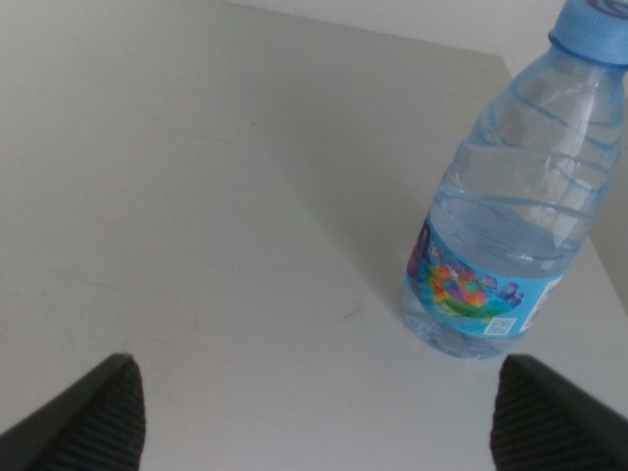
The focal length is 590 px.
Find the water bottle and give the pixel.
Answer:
(514, 196)

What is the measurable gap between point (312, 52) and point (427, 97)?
110 millimetres

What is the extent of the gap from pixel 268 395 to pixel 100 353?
0.076 metres

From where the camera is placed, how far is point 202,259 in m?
0.309

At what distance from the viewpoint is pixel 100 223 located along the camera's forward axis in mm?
314

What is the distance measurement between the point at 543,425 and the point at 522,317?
0.177 meters

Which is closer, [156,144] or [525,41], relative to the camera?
[156,144]

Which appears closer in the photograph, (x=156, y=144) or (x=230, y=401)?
(x=230, y=401)

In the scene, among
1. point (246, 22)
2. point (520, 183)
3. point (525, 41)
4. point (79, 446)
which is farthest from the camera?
point (525, 41)

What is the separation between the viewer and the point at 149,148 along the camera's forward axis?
372 mm

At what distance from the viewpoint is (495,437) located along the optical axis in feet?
0.390

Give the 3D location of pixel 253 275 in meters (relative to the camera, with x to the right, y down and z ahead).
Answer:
(-0.032, 0.021, 0.309)

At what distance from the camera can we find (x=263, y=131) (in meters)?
0.415

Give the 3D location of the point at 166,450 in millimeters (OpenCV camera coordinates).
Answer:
(-57, 84, 230)

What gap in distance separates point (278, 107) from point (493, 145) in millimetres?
235

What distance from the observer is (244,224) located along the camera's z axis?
33.7 centimetres

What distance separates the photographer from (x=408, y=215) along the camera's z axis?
37.6 centimetres

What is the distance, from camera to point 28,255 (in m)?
0.287
